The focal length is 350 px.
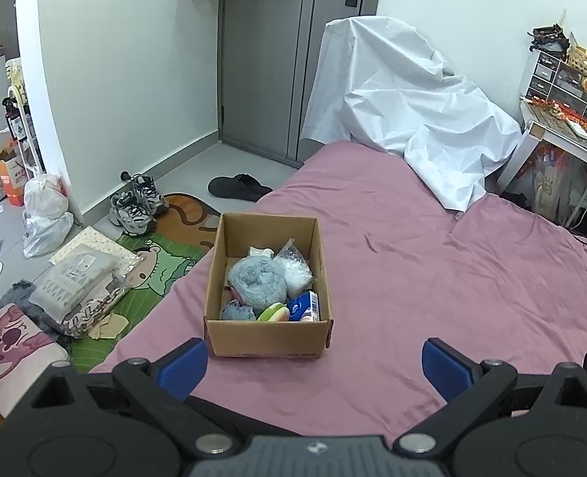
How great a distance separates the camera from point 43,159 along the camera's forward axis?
120.4 centimetres

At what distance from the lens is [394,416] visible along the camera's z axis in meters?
0.40

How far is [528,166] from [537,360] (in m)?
0.78

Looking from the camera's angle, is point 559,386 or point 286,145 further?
point 286,145

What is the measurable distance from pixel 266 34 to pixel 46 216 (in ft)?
4.08

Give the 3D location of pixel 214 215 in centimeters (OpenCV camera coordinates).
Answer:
(-32.8, -9.5, 141.8)

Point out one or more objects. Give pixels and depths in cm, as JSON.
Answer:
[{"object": "green mat", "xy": [157, 269], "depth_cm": 117.7}, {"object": "cardboard box", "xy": [269, 342], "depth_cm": 42.9}, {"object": "blue tissue pack", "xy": [303, 306], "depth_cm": 47.7}, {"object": "small grey-blue cloth", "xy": [236, 312], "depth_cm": 47.6}, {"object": "white crumpled sheet", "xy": [413, 110], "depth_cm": 98.2}, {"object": "rolled grey-blue towel", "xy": [256, 278], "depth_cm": 49.6}]

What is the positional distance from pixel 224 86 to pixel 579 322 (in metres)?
1.82

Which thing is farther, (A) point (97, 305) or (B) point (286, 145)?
(B) point (286, 145)

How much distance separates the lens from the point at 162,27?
4.039 ft

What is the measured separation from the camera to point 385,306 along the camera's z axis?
1.757 ft

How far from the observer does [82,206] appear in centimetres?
128.2

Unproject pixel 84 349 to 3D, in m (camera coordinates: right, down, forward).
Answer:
(-0.652, 0.330, 0.893)

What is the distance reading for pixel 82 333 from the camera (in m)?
0.92

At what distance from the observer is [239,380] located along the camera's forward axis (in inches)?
17.21

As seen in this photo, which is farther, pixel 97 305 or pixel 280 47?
pixel 280 47

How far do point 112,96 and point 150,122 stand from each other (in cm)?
26.7

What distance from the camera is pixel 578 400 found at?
2.42 inches
